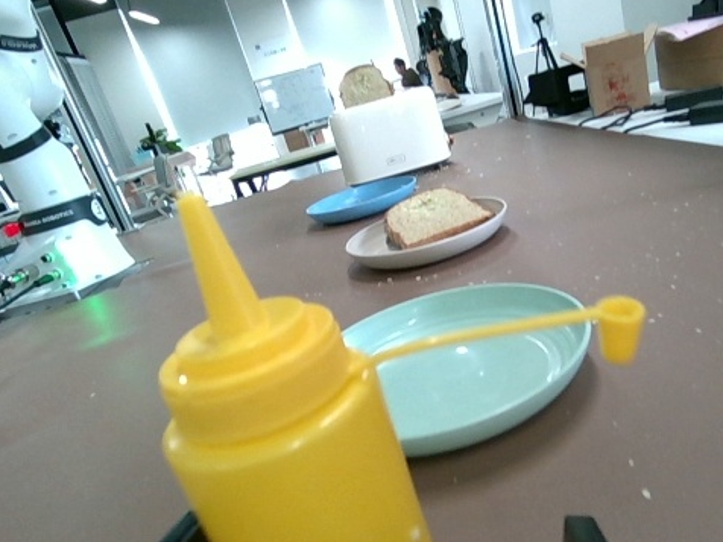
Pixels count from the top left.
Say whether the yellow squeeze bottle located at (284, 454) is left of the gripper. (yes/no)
yes
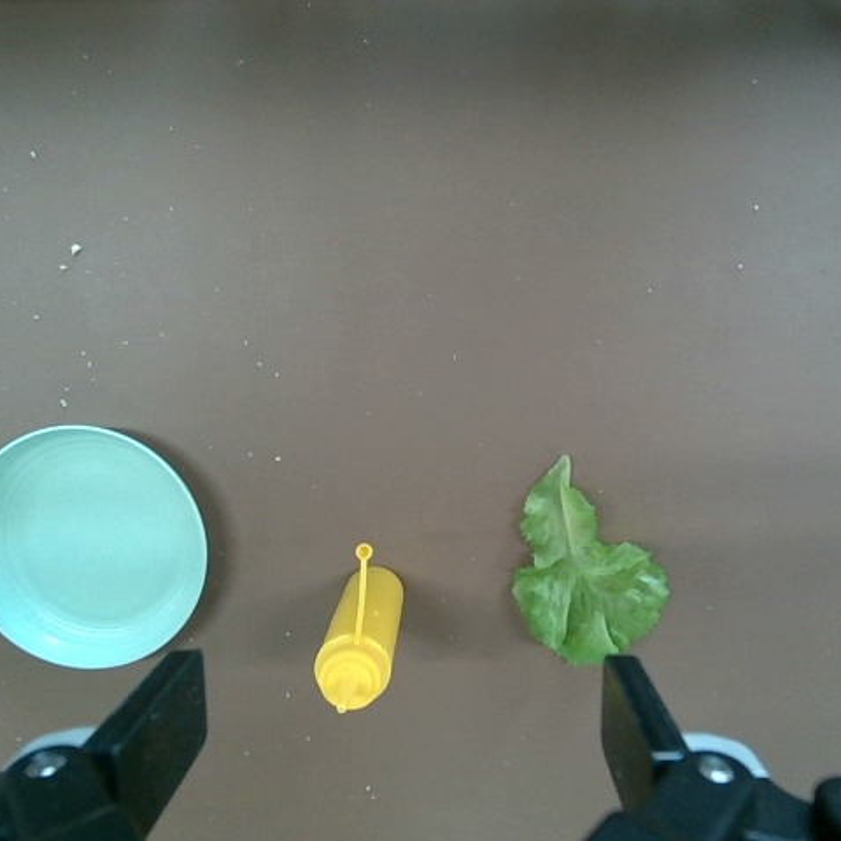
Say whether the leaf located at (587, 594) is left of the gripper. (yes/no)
no
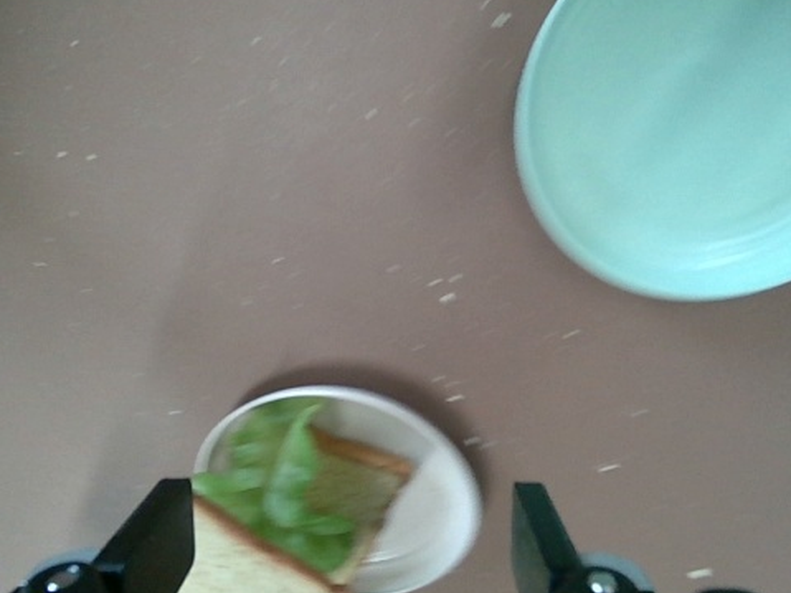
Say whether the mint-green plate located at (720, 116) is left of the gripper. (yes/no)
no
